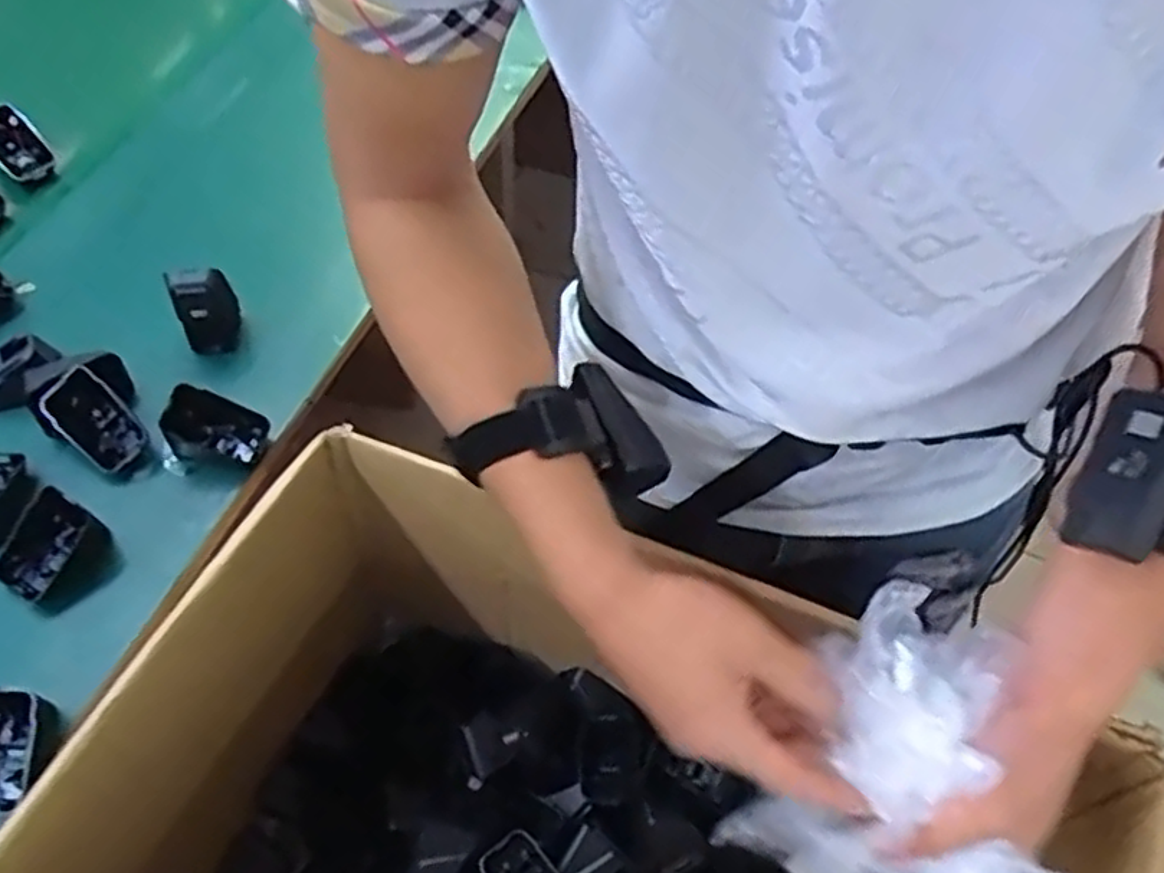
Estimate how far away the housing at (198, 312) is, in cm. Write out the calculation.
Opposite edges: (194, 270), (224, 355)
Real size ≈ 6.9 cm
Size in the image = √((224 - 194)² + (355 - 270)²) = 90 px
Focal length ≈ 870 px
Distance = focal length · real size / size in the image = 870 · 6.9 / 90 = 66.7 cm
